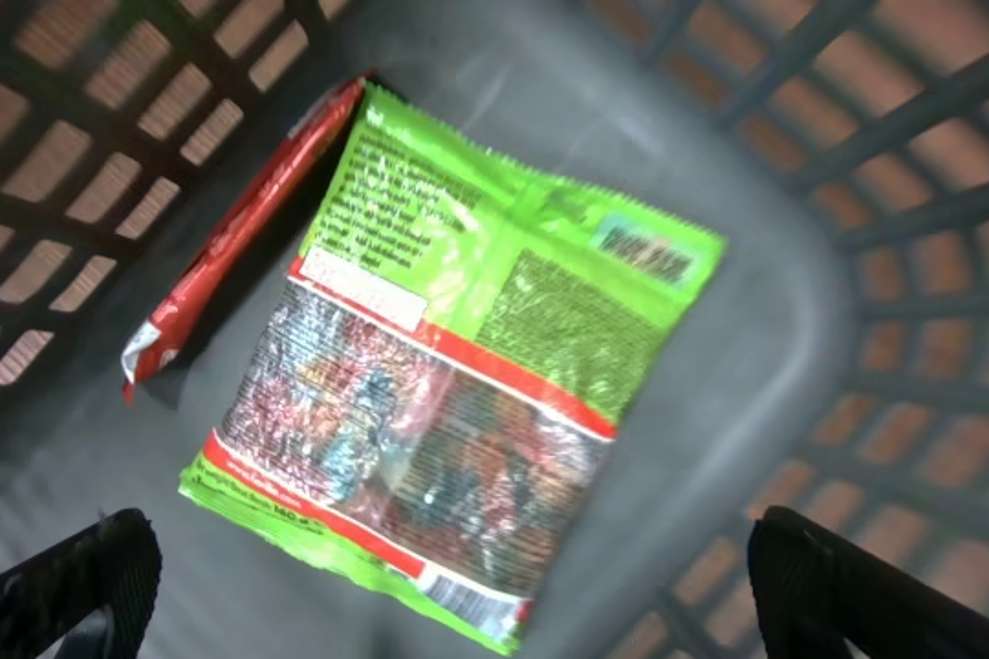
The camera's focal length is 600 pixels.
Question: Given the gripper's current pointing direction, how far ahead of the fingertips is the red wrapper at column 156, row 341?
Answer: 4.7 inches

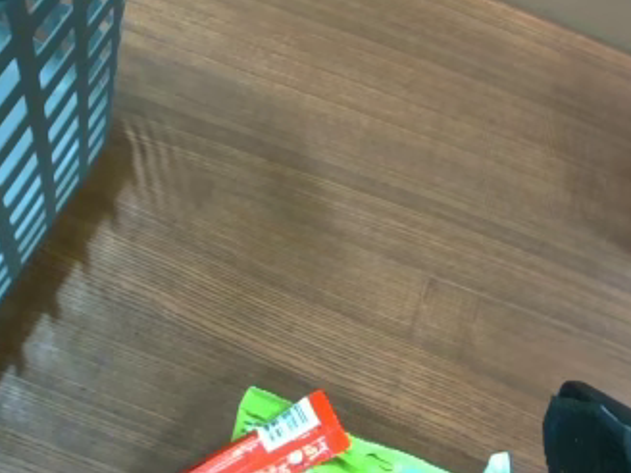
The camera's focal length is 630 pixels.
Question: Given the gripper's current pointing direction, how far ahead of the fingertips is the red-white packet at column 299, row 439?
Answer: 6.9 inches

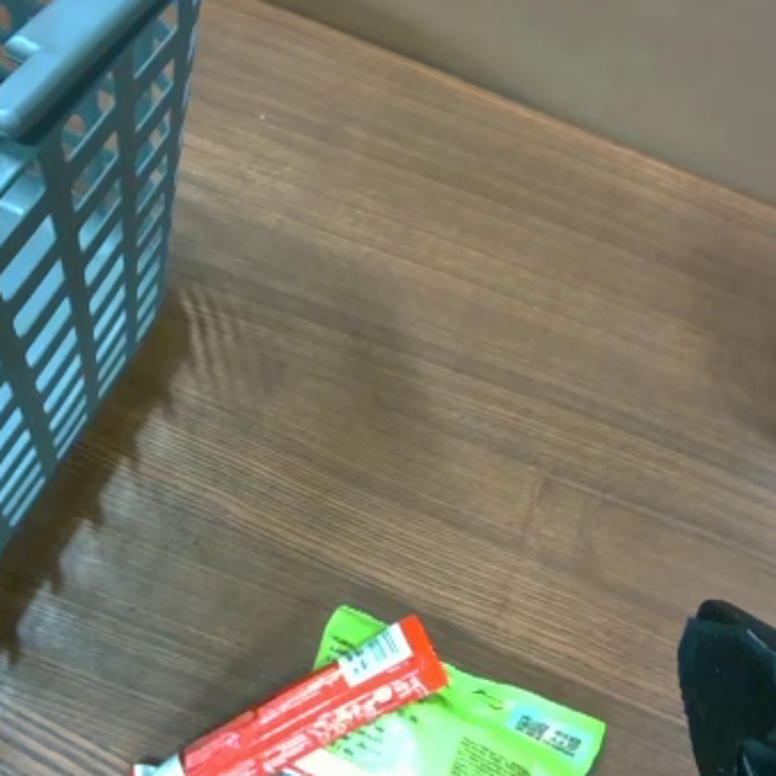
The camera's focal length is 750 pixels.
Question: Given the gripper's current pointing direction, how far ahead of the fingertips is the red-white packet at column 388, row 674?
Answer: 6.8 inches

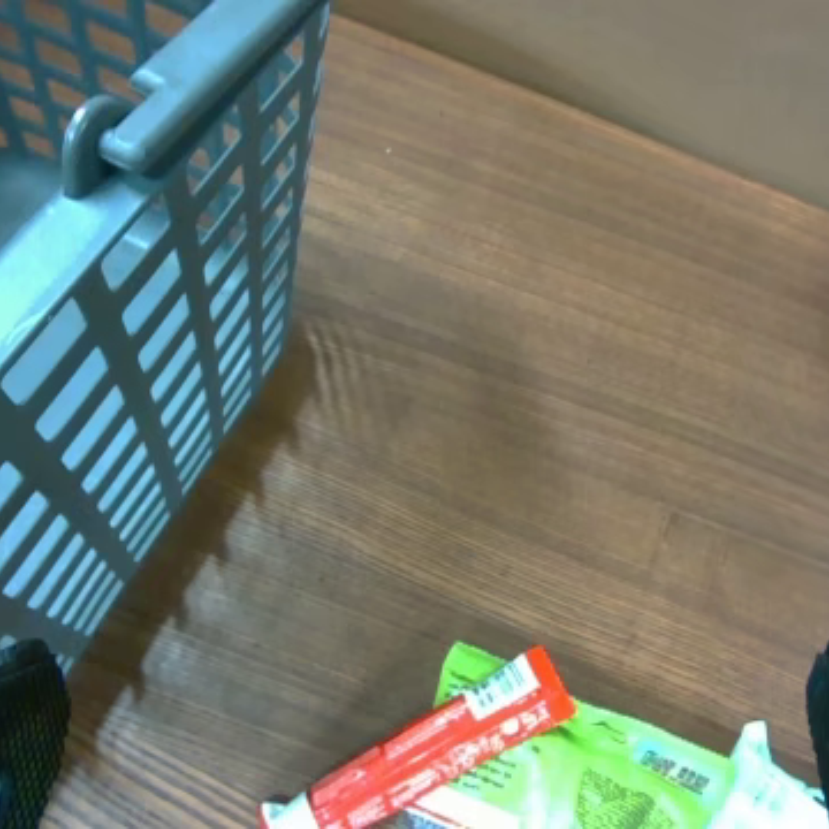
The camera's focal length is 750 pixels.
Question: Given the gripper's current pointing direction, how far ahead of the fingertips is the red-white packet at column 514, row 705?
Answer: 6.9 inches

